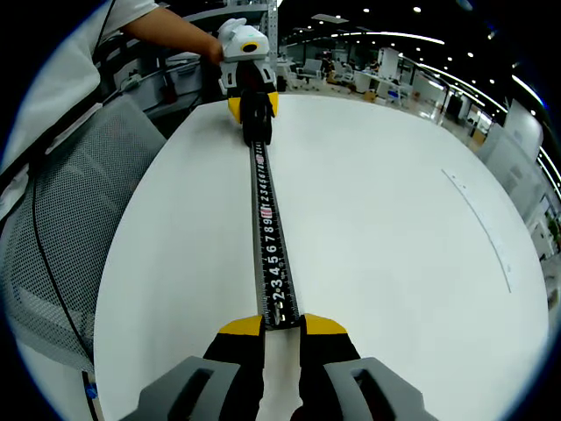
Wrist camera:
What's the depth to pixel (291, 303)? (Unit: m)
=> Close to 0.127 m.
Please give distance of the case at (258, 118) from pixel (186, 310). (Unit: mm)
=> Approximately 272 mm.
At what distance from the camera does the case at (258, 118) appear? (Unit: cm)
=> Roughly 25.7 cm.
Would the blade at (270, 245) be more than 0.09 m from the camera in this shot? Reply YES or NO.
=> YES
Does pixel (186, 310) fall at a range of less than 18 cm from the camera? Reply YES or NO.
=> YES
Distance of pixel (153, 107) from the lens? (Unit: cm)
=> The camera is 96.1 cm from pixel (153, 107).
